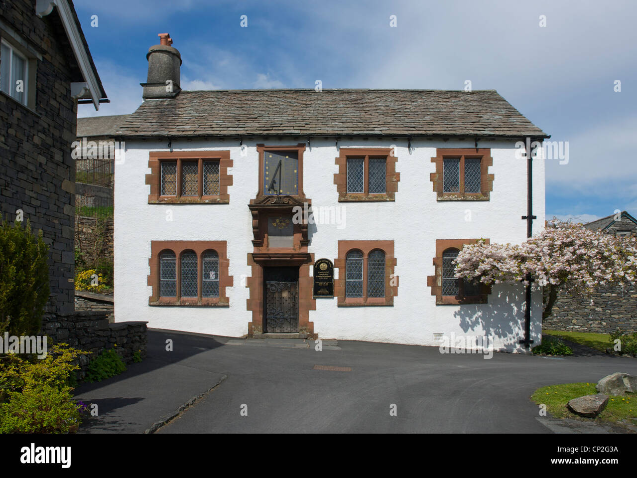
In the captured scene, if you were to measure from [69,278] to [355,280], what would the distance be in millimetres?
8854

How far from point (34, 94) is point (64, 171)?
1787mm

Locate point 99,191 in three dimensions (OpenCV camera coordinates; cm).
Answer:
(-1172, -253, 2433)

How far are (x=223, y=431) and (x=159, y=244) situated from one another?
10597 millimetres

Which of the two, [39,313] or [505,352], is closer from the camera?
[39,313]

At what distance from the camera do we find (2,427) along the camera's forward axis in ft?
18.1

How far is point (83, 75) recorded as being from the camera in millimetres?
11095

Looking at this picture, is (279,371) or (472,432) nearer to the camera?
(472,432)

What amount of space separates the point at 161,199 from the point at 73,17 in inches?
260

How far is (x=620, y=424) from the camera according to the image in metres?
7.12

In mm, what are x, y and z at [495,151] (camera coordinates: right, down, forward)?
(6305, -3118, 16162)

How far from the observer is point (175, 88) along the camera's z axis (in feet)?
62.6

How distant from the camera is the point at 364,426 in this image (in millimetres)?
6913

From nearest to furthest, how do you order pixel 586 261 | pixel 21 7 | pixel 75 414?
pixel 75 414 → pixel 21 7 → pixel 586 261

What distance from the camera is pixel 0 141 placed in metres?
8.78

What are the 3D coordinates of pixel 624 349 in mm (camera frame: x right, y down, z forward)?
(10745, 3878, 15936)

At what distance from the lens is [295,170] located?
16158 mm

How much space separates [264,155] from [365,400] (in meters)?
10.0

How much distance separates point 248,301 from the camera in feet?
51.7

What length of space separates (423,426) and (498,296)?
998cm

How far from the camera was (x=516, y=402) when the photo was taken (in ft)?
28.0

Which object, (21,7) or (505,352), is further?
(505,352)

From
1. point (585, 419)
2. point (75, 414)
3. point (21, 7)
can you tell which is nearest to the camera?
point (75, 414)
